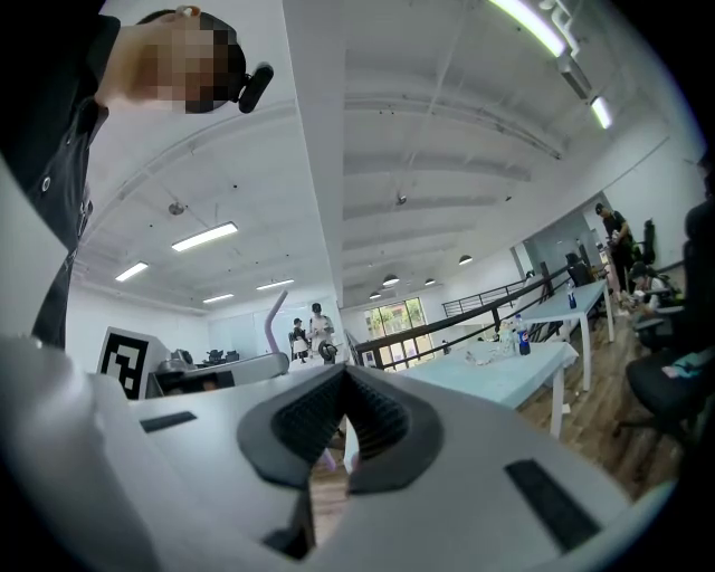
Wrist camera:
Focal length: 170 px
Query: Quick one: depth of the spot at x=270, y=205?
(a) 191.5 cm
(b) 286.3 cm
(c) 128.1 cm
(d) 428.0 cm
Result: b
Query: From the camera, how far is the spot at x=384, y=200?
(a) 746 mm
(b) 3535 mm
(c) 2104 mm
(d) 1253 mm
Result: b
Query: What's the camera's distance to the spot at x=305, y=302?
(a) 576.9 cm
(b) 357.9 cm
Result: a
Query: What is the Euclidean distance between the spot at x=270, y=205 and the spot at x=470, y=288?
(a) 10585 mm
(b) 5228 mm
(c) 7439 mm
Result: c
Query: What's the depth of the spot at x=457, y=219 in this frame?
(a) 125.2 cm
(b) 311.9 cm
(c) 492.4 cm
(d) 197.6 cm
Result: c
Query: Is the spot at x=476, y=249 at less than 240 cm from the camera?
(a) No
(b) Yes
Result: a
